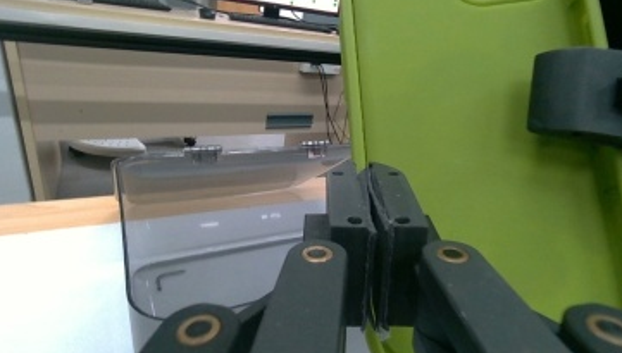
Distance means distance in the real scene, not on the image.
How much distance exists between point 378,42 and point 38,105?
1339 millimetres

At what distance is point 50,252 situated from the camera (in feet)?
1.039

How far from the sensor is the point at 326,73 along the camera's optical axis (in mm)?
1511

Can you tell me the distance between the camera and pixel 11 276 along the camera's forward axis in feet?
0.945

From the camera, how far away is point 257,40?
130.4 centimetres

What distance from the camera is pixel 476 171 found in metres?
0.124

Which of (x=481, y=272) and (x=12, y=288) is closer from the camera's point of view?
(x=481, y=272)

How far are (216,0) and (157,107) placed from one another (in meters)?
0.616

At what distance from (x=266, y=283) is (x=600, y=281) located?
253mm

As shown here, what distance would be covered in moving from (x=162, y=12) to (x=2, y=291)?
1238 millimetres

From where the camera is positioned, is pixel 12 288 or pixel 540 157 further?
pixel 12 288

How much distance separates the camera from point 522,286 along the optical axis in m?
0.101

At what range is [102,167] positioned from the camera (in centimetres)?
175.1

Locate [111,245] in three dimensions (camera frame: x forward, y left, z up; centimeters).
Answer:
(33.5, 17.6, -6.1)

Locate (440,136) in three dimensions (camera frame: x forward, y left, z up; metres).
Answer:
(0.129, -0.045, 0.014)

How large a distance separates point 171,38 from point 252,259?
2.609 feet

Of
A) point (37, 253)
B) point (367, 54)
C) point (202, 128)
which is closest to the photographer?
point (367, 54)

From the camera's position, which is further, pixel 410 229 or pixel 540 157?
pixel 540 157

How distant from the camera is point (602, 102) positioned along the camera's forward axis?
0.308 feet

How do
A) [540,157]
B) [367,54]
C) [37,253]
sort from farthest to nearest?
[37,253]
[367,54]
[540,157]

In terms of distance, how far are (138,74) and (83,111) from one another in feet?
0.681

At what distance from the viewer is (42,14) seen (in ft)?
3.357

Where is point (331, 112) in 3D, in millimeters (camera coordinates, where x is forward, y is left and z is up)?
(1628, -91, 278)
